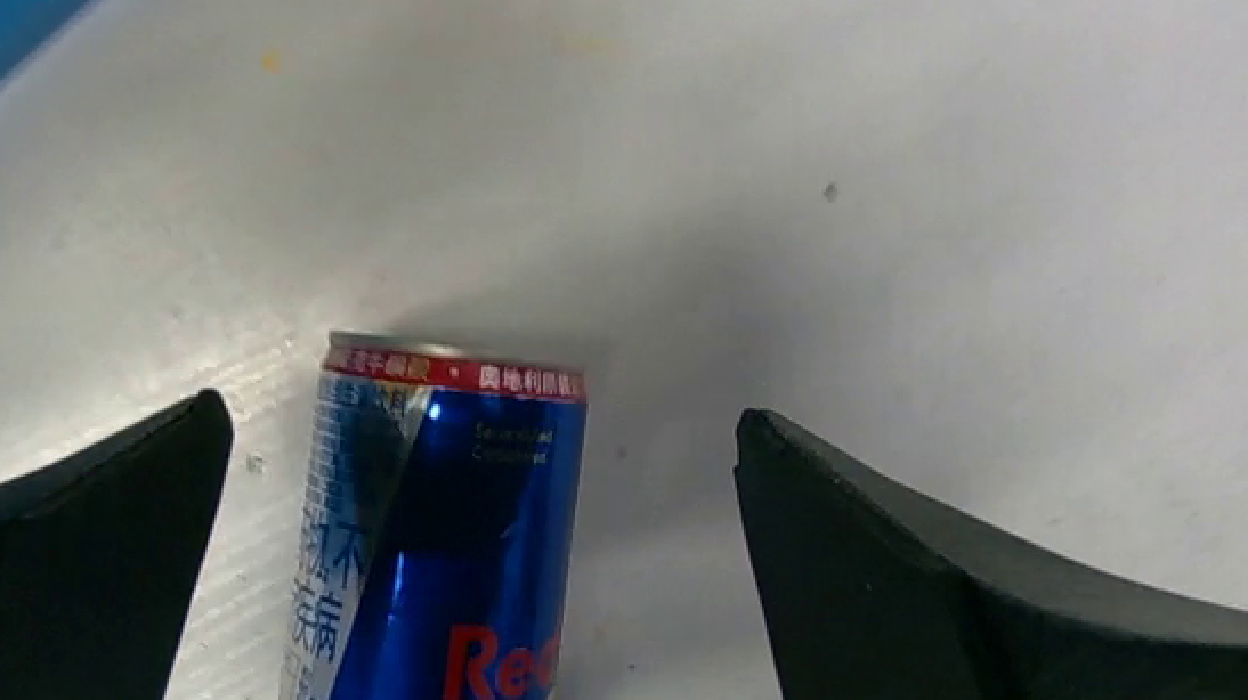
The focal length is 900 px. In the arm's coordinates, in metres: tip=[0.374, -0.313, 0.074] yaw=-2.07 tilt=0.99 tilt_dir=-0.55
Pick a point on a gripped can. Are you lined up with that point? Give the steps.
Gripped can: pixel (443, 454)
Spot straight below the gripper: (477, 423)
Offset right in the picture ≈ -0.006 m
Offset up in the picture ≈ -0.006 m
Picture right, in the arm's axes = (cos(yaw), sin(yaw)) = (cos(-2.07), sin(-2.07)) = (-0.479, -0.878)
Picture up, in the arm's axes = (-sin(yaw), cos(yaw)) = (0.878, -0.479)
Move = offset right · picture right + offset up · picture up = -0.006 · (-0.479, -0.878) + (-0.006) · (0.878, -0.479) = (-0.002, 0.008) m
Goal = tip + move = (0.374, -0.313) + (-0.002, 0.008) = (0.372, -0.305) m
Distance to move = √((-0.002)² + 0.008²) = 0.008 m
Lined up (within 0.02 m)? 0.008 < 0.02, so yes
